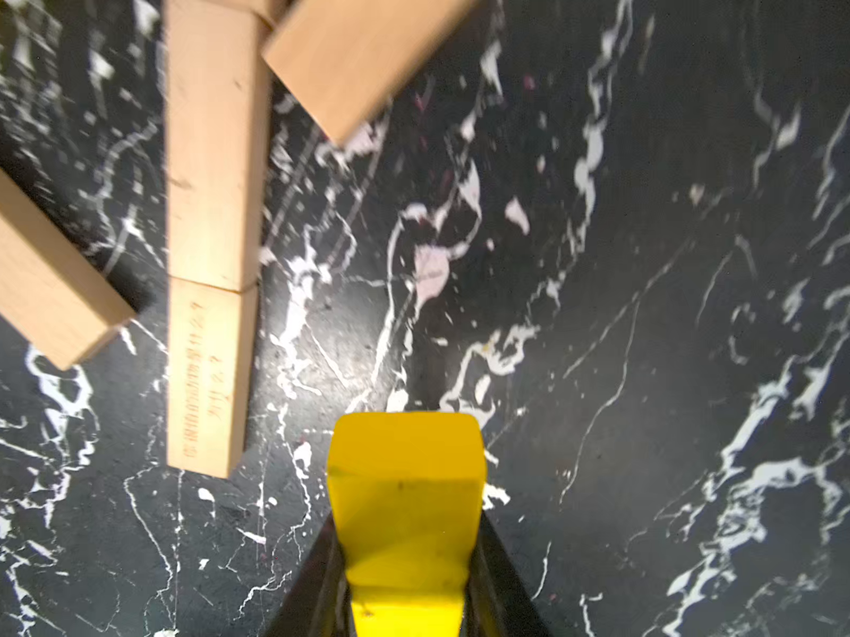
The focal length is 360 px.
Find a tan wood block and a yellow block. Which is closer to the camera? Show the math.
Tan wood block: at (213, 317), depth ≈ 12.5 cm
Yellow block: at (408, 472), depth ≈ 6.8 cm
Depths: 6.8 < 12.5
Closer: yellow block
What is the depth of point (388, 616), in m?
0.09
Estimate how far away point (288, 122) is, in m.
0.12
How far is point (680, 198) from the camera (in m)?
0.12
